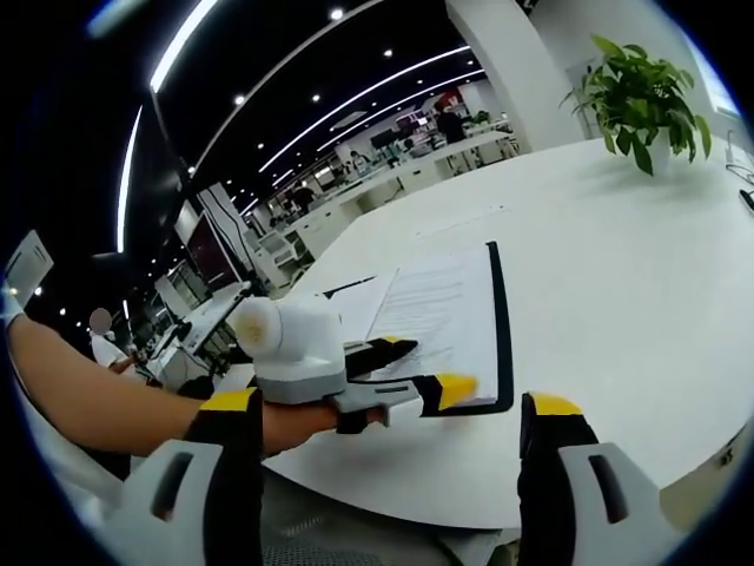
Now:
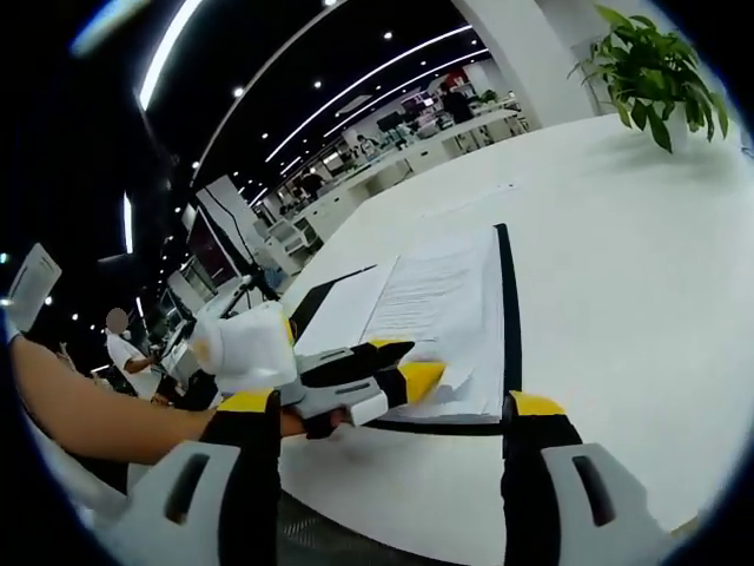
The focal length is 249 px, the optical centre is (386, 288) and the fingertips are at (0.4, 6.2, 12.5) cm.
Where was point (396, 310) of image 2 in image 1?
[397, 315]
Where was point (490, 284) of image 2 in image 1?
[482, 295]
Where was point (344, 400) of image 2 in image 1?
[383, 399]
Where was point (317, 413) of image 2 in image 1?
[356, 409]
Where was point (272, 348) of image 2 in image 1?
[327, 336]
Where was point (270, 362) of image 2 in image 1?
[324, 351]
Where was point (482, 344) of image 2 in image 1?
[477, 345]
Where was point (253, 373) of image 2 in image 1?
[307, 360]
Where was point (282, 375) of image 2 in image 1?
[331, 365]
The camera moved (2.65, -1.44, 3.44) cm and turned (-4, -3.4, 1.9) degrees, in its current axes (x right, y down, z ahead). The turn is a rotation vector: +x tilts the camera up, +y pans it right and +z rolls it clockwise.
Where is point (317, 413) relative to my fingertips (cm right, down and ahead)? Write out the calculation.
In image 1: (356, 409)
Lens distortion: too large to triangulate
Estimated depth ~ 16.0 cm
Right of the camera ~ -5.0 cm
Down from the camera ~ 9.0 cm
Offset = (right, down, depth) - fingertips = (-5.0, 9.0, 16.0) - (0.4, 6.2, 12.5) = (-5.4, 2.8, 3.5) cm
Between the fingers? no
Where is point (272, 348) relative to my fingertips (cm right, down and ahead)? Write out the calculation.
In image 1: (327, 336)
Lens distortion: too large to triangulate
Estimated depth ~ 14.9 cm
Right of the camera ~ -7.5 cm
Down from the camera ~ 3.9 cm
Offset = (right, down, depth) - fingertips = (-7.5, 3.9, 14.9) - (0.4, 6.2, 12.5) = (-7.9, -2.3, 2.4) cm
Between the fingers? no
